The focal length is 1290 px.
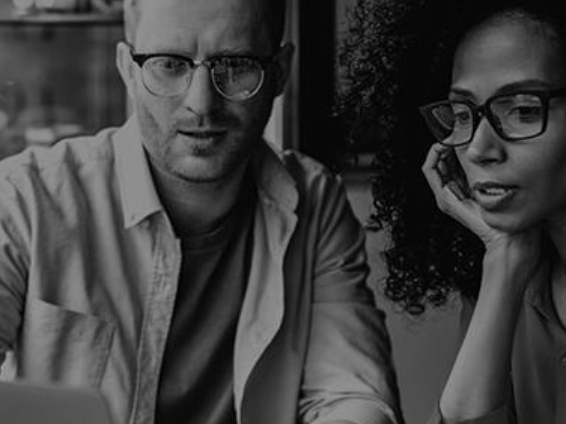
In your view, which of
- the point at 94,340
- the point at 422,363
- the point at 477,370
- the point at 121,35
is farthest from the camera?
the point at 121,35

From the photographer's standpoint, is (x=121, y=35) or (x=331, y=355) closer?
(x=331, y=355)

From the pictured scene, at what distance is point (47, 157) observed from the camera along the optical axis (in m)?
1.96

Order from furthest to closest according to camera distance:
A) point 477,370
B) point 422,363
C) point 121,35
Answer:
point 121,35, point 422,363, point 477,370

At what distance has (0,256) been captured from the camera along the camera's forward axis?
1.85m

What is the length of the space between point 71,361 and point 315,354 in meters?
0.36

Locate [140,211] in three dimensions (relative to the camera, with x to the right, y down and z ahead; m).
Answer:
(-0.21, 0.00, 1.92)

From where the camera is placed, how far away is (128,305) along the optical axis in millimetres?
1930

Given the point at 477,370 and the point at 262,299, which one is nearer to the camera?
the point at 477,370

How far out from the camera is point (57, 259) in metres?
1.91

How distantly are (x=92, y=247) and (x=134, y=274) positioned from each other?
76mm

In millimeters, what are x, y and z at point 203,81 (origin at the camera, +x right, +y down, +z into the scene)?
(-110, -181, 1801)

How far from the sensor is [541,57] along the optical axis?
5.77 feet

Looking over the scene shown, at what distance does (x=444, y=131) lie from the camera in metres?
1.83

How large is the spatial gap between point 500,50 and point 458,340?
0.45 meters

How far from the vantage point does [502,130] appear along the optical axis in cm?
171

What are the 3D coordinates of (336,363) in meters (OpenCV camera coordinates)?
(0.08, 0.22, 1.86)

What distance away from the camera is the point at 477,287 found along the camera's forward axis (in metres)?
1.97

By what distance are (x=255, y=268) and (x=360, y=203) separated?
840mm

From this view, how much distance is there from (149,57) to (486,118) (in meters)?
0.47

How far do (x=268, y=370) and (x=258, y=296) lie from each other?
0.11 m

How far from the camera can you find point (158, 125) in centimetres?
184

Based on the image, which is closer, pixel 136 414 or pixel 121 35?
pixel 136 414
